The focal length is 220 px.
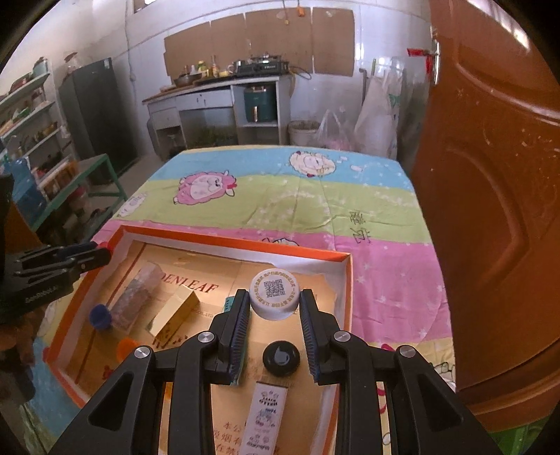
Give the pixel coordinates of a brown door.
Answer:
(490, 209)

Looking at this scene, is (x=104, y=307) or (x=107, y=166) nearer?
(x=104, y=307)

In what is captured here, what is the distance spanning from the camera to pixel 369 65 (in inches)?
47.46

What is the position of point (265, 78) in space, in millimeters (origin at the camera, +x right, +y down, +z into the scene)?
(-68, -1021, 1092)

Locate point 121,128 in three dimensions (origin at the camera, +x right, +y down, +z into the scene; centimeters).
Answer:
(-187.5, -134.5, 185.4)

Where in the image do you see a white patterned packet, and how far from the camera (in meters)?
[263,416], 0.118 meters

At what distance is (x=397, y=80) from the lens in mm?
788

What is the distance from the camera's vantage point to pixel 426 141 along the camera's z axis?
2.006ft

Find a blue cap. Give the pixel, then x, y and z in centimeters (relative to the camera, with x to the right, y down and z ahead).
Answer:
(99, 315), at (-19.8, 8.5, 17.1)

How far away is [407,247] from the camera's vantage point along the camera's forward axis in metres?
0.24

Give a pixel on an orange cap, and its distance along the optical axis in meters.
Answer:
(126, 348), 0.148 meters

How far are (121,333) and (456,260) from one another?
0.72m

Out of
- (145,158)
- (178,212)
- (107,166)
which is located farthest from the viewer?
(145,158)

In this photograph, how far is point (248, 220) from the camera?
28.4cm

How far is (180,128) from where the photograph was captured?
5.179ft

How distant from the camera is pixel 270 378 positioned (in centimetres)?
14.7

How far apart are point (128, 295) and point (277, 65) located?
4.733ft

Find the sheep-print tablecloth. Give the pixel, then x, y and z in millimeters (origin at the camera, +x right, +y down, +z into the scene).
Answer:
[315, 195], at (57, -65, 314)

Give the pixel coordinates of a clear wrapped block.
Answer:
(137, 299)

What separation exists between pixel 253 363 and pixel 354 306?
10.6 cm

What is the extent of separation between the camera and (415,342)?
0.16m

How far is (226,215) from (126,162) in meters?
2.73

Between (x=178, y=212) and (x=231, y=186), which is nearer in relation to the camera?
(x=178, y=212)
